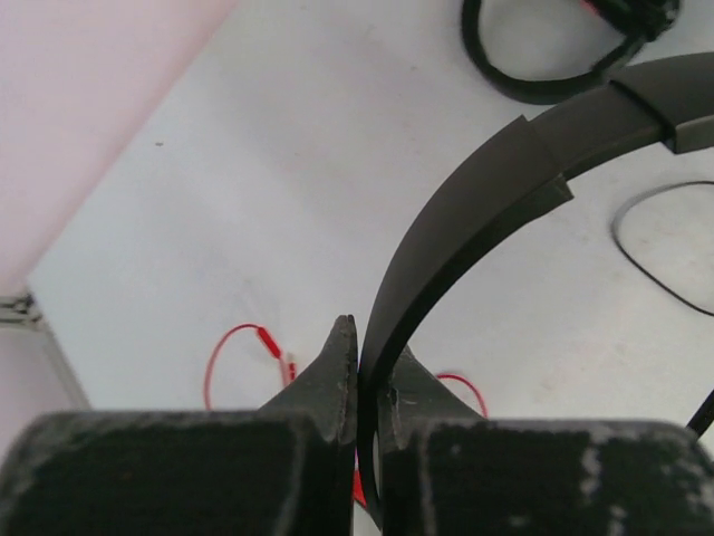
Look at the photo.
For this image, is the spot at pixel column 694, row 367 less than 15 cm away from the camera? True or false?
False.
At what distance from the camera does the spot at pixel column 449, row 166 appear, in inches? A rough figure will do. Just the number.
17
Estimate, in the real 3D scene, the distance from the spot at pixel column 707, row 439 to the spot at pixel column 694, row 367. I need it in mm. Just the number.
49
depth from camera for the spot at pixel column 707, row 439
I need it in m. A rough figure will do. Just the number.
0.32
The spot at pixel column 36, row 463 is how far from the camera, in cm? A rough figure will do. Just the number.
3
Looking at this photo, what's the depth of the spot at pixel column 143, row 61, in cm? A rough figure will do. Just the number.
56
